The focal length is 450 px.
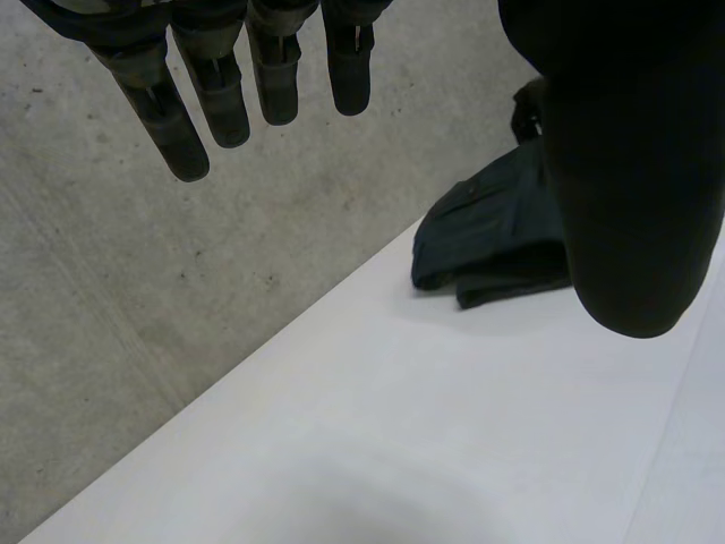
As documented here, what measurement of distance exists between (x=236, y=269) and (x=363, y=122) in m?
0.38

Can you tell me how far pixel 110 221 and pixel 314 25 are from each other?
19.35 inches

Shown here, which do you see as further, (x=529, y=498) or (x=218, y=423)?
(x=218, y=423)

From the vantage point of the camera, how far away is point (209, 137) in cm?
64.5

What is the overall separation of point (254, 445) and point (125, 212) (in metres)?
0.35

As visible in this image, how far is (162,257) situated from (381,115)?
0.50 m

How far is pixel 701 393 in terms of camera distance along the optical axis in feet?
0.83

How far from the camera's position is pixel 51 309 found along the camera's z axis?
1.700 feet

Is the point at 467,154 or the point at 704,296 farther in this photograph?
the point at 467,154

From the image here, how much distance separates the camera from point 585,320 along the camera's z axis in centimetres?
36.0

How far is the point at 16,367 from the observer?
49.5 cm

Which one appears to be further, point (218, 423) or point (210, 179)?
point (210, 179)

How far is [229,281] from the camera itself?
0.66 m

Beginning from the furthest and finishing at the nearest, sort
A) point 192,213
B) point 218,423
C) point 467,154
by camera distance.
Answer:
1. point 467,154
2. point 192,213
3. point 218,423

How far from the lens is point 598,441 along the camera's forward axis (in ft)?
0.84

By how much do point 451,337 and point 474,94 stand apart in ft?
2.70

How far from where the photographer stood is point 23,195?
1.663ft

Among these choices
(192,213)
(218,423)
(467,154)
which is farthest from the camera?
(467,154)

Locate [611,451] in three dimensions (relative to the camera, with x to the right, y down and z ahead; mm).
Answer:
(139, 98, 247)

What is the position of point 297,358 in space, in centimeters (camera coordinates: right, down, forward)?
(-8.4, 10.5, 56.6)

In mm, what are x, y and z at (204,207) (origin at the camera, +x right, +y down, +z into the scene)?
(-229, -98, 640)

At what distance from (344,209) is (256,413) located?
1.389 ft

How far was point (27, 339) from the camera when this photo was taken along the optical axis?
502mm
